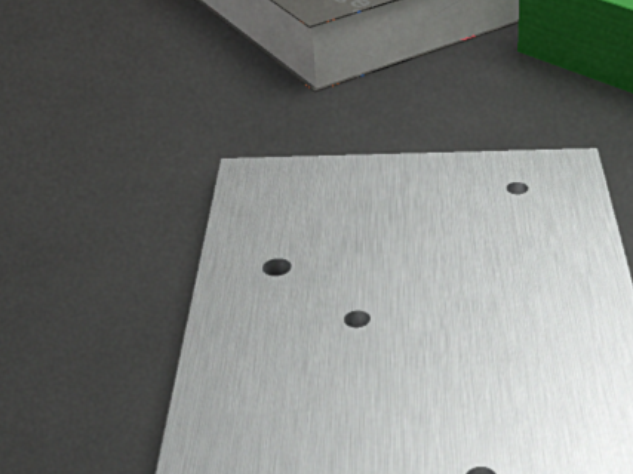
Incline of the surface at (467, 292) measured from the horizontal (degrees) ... 0°
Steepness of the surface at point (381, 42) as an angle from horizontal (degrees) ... 90°
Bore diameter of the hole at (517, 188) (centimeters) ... 0.9 centimeters
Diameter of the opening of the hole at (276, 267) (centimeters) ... 1.1 centimeters
